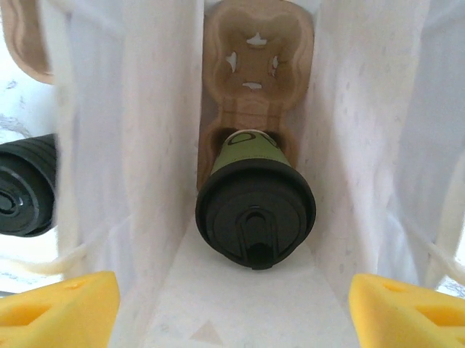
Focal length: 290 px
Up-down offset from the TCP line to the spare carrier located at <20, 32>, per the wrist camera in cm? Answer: 8.2 cm up.
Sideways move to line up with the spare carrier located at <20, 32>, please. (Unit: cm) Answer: 18.2 cm left.
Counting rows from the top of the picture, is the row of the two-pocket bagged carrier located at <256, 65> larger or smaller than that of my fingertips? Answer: Smaller.
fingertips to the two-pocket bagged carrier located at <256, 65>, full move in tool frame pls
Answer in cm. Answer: 2.3 cm right, 5.2 cm up and 27.2 cm forward.
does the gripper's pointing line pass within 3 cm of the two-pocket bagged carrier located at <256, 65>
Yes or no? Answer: No.
